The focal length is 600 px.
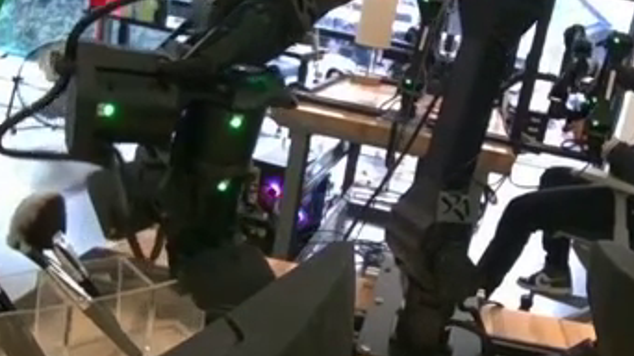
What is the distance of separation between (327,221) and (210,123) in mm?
2257

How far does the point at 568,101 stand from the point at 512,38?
5.458 ft

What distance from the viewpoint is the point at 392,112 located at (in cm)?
193.5

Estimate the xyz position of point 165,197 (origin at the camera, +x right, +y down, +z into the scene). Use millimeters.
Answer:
(-109, 14, 468)

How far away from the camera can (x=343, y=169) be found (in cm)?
292.9

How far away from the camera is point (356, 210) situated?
285.4cm

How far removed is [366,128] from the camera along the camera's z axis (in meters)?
1.780

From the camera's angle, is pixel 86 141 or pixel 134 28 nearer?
pixel 86 141

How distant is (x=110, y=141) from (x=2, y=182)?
3.105 meters

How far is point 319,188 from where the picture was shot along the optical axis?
2543 mm

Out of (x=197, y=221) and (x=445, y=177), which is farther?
(x=445, y=177)

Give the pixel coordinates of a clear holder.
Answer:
(75, 327)

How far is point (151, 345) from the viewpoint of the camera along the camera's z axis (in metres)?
0.573

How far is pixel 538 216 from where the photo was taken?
2136 mm

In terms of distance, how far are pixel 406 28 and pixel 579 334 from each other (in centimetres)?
207.3

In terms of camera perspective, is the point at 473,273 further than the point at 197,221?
Yes

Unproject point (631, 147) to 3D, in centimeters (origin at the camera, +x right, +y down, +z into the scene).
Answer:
(112.0, -10.9, 199.3)

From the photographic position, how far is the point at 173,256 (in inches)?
19.51
